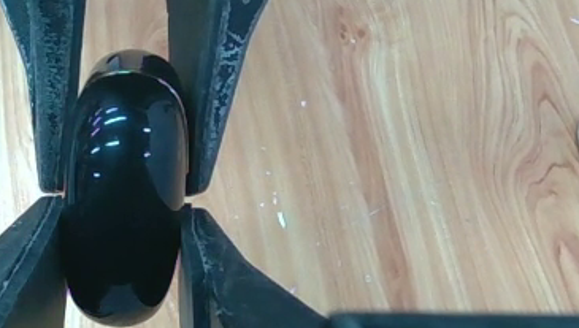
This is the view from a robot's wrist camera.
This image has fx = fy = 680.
range to point 529,3 = 44.5 centimetres
estimated 3D distance, point 278,176 to point 508,254 = 12.7 centimetres
point 129,125–point 356,252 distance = 27.7 centimetres
point 129,125 camera depth = 11.6 centimetres
real distance point 478,122 to point 529,57 = 5.4 centimetres
depth reading for point 508,254 = 39.4 centimetres
camera range to point 478,122 = 41.5 centimetres
